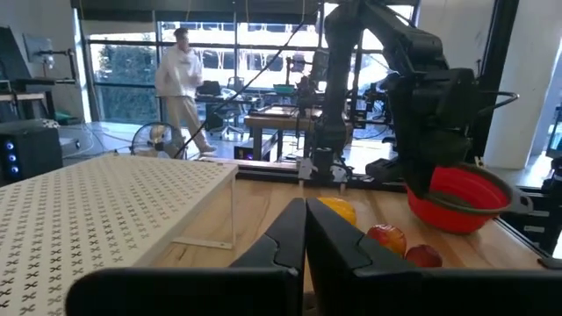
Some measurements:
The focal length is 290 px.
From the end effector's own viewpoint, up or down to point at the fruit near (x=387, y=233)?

Down.

